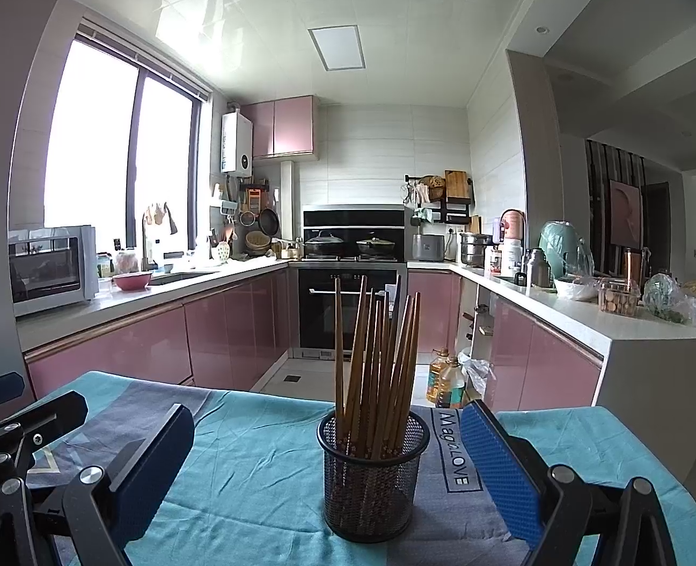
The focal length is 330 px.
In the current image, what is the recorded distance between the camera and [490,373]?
1360mm

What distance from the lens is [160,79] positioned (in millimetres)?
1659

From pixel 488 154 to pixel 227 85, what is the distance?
2102mm

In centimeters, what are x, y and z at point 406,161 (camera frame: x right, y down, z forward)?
(53.5, -109.9, 281.9)

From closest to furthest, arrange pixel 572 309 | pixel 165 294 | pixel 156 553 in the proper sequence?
1. pixel 156 553
2. pixel 572 309
3. pixel 165 294

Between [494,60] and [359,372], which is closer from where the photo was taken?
[359,372]

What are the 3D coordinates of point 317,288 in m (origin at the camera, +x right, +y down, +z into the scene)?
(-0.230, 0.042, 2.485)

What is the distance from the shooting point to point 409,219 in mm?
2805

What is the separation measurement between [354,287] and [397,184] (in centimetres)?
107.8

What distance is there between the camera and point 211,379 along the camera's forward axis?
4.445 ft

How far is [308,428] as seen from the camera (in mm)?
392

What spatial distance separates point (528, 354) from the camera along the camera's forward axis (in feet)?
3.05

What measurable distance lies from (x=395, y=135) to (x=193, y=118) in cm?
175.1

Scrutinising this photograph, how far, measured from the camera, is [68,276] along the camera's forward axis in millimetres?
732

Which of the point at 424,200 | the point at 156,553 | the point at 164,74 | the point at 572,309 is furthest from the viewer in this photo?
the point at 424,200

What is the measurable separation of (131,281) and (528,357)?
56.54 inches

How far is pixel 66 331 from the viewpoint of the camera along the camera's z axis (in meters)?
0.59

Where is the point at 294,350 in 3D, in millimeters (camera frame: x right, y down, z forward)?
(-427, 540, 2571)

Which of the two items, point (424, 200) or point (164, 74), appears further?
point (424, 200)

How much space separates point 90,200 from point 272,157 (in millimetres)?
1718

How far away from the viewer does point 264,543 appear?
0.667 feet

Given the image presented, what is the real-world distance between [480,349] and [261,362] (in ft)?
4.35
